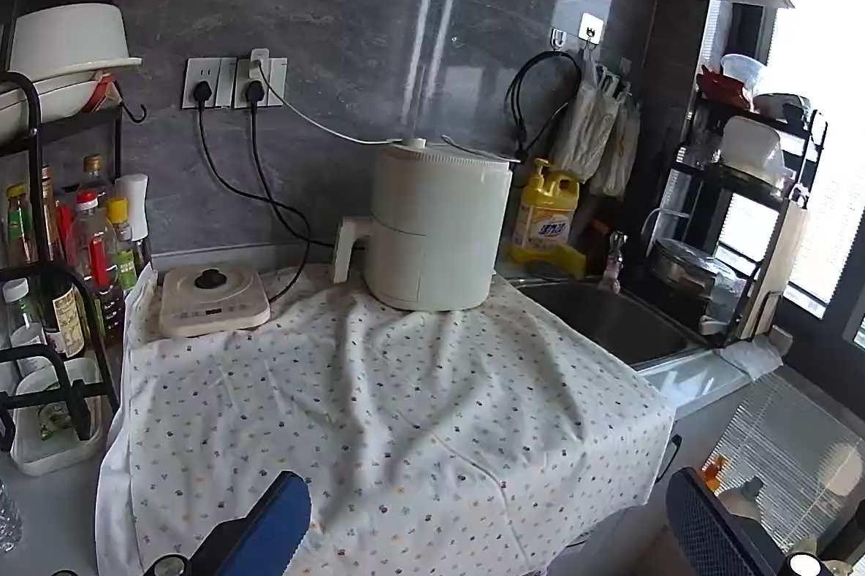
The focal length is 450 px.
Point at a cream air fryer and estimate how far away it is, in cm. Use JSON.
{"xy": [431, 235], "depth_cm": 64.7}
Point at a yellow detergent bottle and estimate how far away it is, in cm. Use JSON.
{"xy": [552, 192], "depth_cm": 95.0}
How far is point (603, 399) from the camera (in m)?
0.592
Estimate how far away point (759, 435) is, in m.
1.002
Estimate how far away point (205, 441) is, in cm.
39.2
